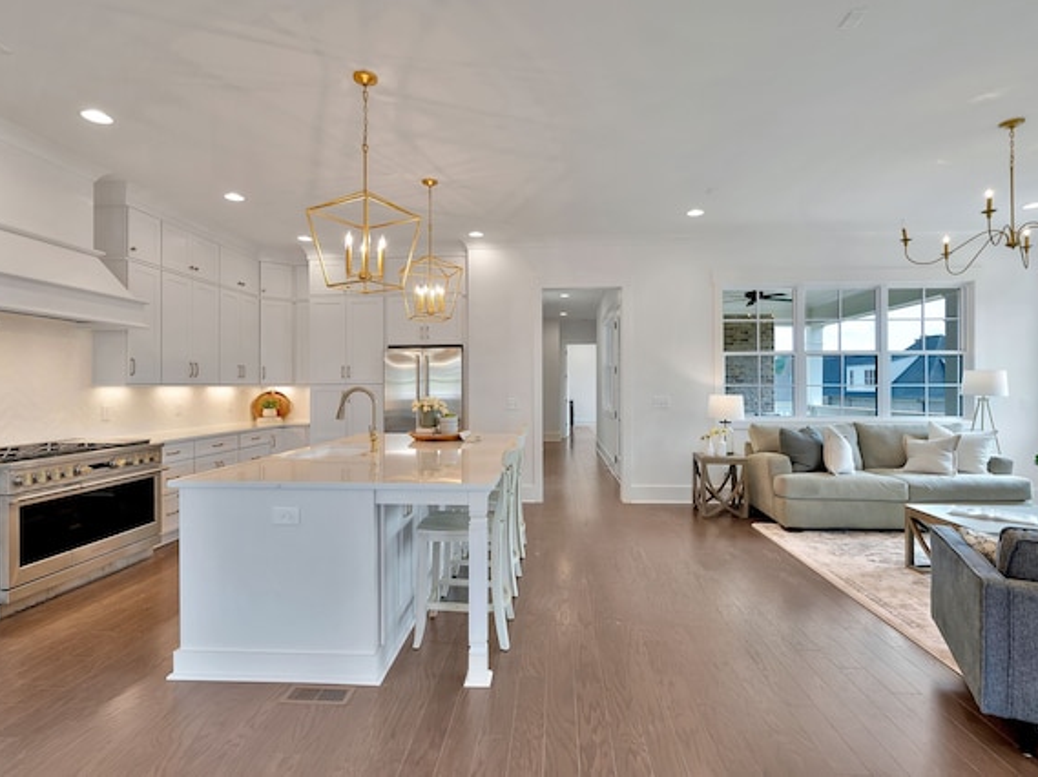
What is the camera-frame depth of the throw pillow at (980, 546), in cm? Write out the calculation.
Edges: (957, 528), (997, 558)
Physical size across the view: about 20.2 cm
Apparent size = sqrt((997 - 957)^2 + (558 - 528)^2) = 50 px
Focal length: about 540 px
Depth = focal length * physical size / apparent size = 540 * 20.2 / 50 = 218.2 cm
